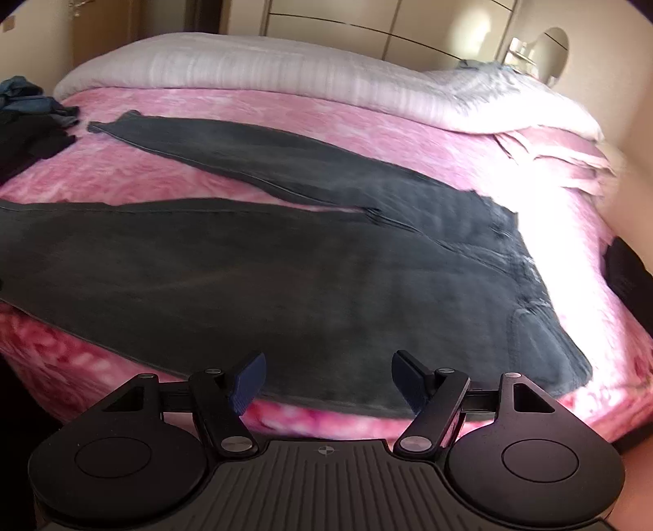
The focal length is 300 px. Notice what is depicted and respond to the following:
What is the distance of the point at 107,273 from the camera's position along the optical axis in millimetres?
260

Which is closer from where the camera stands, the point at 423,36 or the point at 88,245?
the point at 88,245

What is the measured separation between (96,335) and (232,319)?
0.445 feet

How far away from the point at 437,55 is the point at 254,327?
95.61 inches

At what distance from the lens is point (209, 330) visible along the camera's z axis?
24.8 cm

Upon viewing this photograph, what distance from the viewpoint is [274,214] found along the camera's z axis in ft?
1.209

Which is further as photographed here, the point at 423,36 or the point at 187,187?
the point at 423,36

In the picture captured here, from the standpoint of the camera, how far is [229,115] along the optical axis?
0.580 m

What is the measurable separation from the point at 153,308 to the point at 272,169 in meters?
0.293

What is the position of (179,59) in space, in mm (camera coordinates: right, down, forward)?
(-438, -658, 634)

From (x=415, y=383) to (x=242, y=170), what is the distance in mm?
421

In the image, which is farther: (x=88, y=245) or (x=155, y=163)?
(x=155, y=163)

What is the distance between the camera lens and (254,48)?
66.7 cm

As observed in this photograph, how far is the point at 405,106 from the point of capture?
76.8 centimetres

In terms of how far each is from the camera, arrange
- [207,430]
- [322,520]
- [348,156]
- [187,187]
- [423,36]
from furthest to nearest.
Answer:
[423,36] > [348,156] > [187,187] > [207,430] > [322,520]

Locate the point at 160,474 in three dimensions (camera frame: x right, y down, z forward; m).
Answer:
(-0.033, 0.037, 0.044)

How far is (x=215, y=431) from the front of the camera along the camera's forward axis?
2.43 inches

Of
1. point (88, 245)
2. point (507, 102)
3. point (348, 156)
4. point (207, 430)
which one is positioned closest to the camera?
point (207, 430)

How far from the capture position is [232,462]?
5.1 centimetres

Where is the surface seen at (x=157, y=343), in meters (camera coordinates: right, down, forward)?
(-0.147, 0.051, 0.229)

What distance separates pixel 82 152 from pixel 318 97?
626 millimetres

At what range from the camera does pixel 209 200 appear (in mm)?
364

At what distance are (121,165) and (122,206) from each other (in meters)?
0.137
